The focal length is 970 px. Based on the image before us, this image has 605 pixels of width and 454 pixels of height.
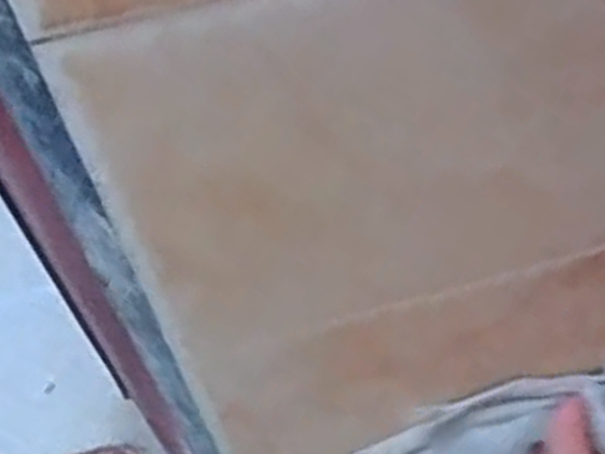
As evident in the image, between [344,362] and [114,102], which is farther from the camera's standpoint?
[344,362]

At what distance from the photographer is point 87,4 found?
18.6 centimetres

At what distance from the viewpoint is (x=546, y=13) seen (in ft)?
0.72

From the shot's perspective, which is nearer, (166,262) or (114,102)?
(114,102)

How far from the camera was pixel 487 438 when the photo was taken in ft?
1.33

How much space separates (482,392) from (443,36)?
218 mm

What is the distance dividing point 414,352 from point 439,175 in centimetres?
11.6

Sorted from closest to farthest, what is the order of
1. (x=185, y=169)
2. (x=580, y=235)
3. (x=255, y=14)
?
(x=255, y=14)
(x=185, y=169)
(x=580, y=235)

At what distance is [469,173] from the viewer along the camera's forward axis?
0.26 meters

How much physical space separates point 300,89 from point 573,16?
0.07 meters

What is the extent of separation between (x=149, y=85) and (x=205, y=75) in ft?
0.04

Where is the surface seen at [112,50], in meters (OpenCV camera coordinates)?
(-0.037, -0.035, 0.196)

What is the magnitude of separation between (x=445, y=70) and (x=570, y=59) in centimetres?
3.3

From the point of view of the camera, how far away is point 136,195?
0.24m

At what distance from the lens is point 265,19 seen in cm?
20.0

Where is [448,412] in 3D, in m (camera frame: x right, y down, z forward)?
(0.061, 0.077, 0.400)

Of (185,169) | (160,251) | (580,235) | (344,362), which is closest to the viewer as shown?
(185,169)

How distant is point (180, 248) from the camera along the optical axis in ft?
0.86

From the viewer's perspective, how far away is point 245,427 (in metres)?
0.38

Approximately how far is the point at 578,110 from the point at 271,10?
0.10 meters

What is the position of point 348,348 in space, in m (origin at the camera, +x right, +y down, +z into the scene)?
(0.016, 0.043, 0.342)

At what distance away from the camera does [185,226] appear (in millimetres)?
253

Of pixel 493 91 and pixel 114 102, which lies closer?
pixel 114 102
